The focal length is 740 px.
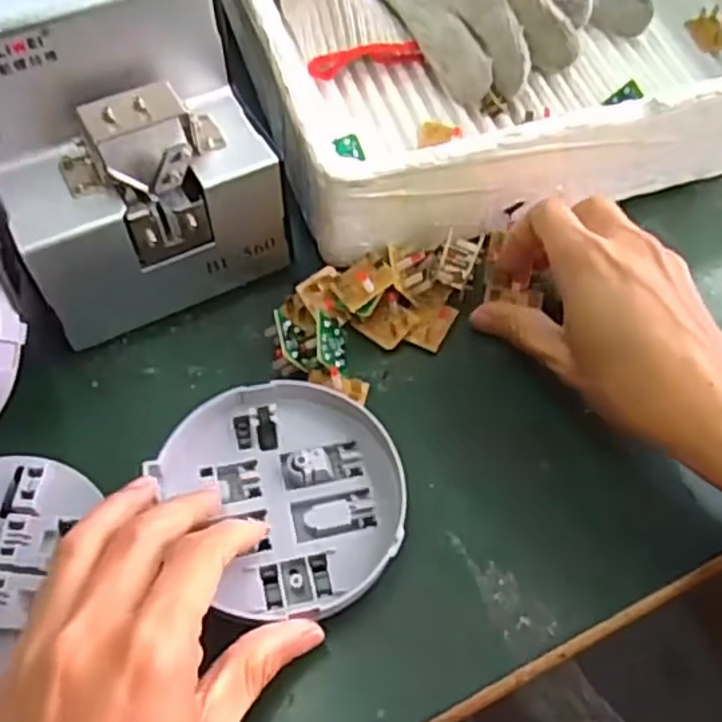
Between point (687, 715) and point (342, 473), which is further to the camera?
point (687, 715)

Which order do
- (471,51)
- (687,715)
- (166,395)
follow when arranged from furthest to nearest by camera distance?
1. (687,715)
2. (471,51)
3. (166,395)

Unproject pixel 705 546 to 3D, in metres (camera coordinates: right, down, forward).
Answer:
(0.149, 0.080, 0.322)

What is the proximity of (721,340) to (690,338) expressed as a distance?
0.020 m

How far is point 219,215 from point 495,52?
0.196m

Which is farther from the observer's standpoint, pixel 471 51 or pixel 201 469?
pixel 471 51

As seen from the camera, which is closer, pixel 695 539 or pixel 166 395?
pixel 695 539

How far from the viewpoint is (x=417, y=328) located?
1.240 ft

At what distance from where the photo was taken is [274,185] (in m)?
0.354

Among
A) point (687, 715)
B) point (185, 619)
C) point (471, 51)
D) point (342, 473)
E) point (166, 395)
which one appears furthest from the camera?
point (687, 715)

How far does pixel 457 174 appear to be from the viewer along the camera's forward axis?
358 mm

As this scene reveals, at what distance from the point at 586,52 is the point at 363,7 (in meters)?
0.145

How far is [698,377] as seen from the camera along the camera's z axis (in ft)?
0.950

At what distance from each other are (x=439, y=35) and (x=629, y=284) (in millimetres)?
221

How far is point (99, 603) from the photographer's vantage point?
233 mm

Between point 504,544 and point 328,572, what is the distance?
77mm

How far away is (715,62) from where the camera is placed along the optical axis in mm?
471

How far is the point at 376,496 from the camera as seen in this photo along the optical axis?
320 mm

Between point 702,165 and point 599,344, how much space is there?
185 mm

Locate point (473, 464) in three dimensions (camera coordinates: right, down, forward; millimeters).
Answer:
(52, 47, 340)

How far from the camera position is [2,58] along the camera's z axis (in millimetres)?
303

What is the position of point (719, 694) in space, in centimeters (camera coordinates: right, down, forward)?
(48.6, 45.1, 100.4)

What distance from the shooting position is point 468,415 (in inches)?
13.95
